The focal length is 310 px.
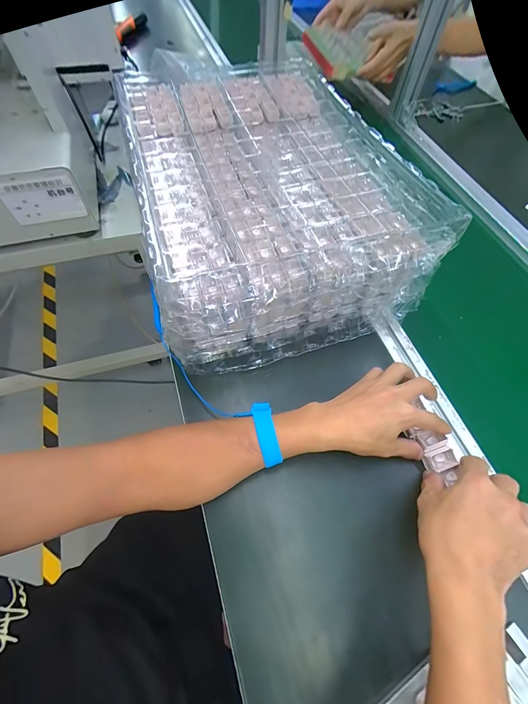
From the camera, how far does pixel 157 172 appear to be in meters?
0.439

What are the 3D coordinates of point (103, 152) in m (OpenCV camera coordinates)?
(-0.413, -0.514, 0.808)

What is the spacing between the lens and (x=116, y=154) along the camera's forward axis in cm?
79.8

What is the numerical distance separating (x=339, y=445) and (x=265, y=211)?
1.013 feet

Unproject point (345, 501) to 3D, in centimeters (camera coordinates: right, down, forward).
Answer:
(9.2, 16.8, 35.1)

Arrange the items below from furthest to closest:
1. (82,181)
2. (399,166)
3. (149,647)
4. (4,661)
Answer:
(82,181), (399,166), (149,647), (4,661)

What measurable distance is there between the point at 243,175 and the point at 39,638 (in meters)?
0.538

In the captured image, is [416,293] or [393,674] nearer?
[393,674]

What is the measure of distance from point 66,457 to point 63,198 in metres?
0.512

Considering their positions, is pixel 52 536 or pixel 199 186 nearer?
pixel 52 536

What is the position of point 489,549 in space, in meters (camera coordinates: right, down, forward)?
(0.180, 0.157, 0.250)

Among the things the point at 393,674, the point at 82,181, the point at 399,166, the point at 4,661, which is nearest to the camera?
the point at 4,661

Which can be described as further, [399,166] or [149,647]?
[399,166]

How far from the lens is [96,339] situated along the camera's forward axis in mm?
1487

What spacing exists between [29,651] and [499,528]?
14.74 inches

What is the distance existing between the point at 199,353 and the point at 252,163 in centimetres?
29.0

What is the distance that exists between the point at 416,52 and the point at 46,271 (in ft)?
4.931

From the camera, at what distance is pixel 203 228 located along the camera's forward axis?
38.4cm

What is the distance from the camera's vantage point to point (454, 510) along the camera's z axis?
27.5cm

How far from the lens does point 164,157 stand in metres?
0.472

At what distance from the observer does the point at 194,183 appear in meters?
0.431

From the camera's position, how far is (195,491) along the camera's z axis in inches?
12.62

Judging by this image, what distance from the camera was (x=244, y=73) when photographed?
0.559 metres
